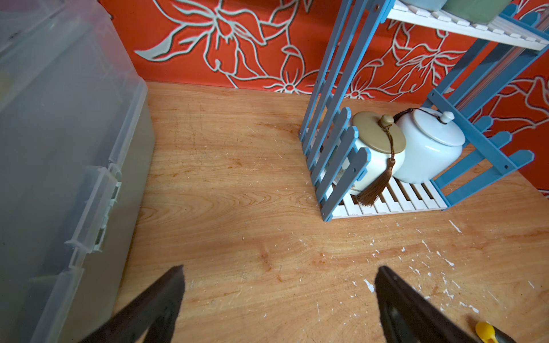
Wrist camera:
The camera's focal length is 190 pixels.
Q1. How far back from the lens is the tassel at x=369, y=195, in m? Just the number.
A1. 0.342

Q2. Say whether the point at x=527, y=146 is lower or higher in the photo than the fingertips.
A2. higher

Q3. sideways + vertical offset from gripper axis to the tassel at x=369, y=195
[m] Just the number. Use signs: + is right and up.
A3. [+0.162, -0.111]

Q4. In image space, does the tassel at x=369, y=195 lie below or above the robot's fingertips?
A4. above

